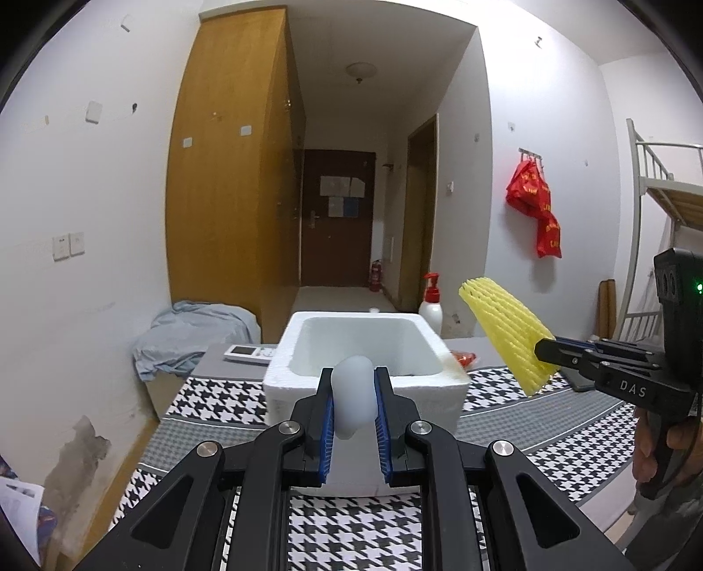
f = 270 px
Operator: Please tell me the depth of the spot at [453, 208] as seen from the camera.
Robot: About 1.77 m
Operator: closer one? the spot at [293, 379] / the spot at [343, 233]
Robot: The spot at [293, 379]
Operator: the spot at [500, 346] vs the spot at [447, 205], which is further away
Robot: The spot at [447, 205]
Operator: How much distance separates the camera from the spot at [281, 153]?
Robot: About 1.78 m
